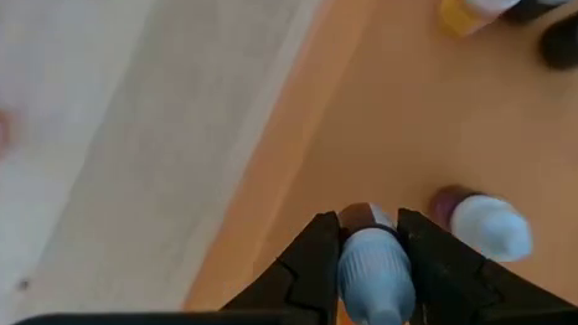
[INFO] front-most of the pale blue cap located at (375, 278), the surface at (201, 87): The pale blue cap located at (375, 278)
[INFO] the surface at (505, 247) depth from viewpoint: 4.2 inches
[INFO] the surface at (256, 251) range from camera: 5.9 inches
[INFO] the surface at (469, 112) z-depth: 5.6 inches
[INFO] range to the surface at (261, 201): 5.9 inches
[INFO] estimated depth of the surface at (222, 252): 5.9 inches
